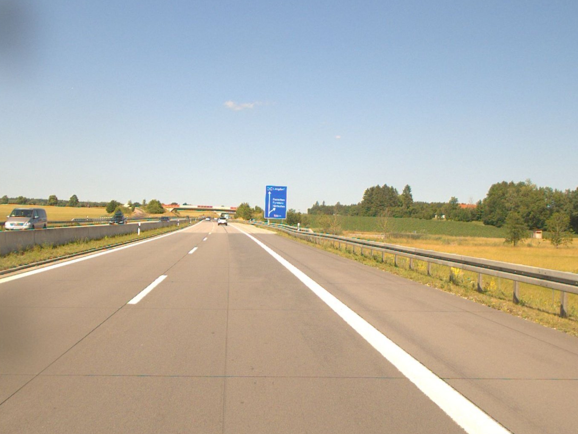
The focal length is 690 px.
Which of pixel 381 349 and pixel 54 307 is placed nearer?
pixel 381 349

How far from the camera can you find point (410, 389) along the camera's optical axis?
249 inches

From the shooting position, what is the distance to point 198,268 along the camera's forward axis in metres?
20.7

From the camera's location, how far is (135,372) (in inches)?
266

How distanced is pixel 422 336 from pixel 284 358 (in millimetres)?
2464

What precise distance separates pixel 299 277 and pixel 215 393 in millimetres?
12189

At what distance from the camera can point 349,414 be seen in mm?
5468

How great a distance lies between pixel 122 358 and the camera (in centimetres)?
740

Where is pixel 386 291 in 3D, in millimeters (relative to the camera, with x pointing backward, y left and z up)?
(-14751, -2071, -1521)

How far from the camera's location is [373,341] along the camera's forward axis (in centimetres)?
909

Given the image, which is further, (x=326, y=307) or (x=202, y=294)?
(x=202, y=294)

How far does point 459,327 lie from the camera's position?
10.1m

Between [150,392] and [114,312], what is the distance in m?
5.07

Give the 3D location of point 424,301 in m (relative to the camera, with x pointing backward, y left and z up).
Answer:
(-13.30, -2.59, -1.54)

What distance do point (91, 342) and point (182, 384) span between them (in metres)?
2.39

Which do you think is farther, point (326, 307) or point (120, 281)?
point (120, 281)

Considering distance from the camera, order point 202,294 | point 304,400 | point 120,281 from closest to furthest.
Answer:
point 304,400 < point 202,294 < point 120,281

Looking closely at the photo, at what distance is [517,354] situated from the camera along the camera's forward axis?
8.16m

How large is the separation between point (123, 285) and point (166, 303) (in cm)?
357

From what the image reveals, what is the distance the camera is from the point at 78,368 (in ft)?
22.5

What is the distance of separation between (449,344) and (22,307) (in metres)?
6.94

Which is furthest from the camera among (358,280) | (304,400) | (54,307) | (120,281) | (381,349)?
(358,280)

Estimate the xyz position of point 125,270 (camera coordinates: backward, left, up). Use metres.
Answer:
(-19.28, 4.66, -1.46)
